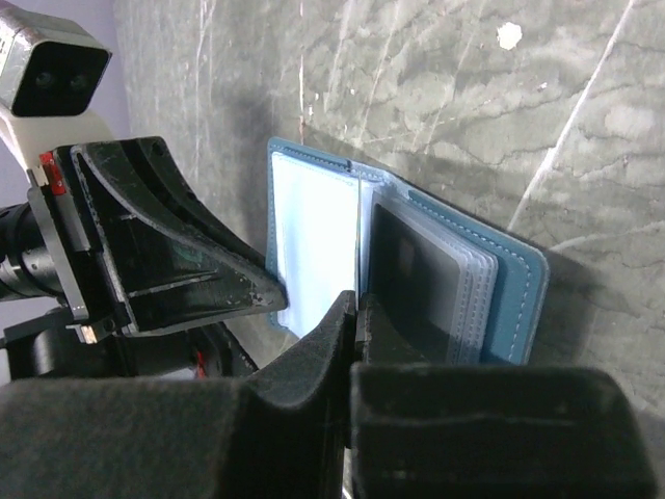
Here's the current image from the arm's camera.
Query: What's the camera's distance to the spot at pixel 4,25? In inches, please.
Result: approx. 8.5 inches
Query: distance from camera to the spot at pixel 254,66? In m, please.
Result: approx. 0.256 metres
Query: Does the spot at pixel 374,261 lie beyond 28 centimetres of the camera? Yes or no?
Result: no
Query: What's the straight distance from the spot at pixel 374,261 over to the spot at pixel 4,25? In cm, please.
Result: approx. 20.1 centimetres
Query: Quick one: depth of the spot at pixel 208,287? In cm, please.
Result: approx. 24.3 centimetres
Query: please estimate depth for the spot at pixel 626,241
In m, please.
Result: approx. 0.096 metres
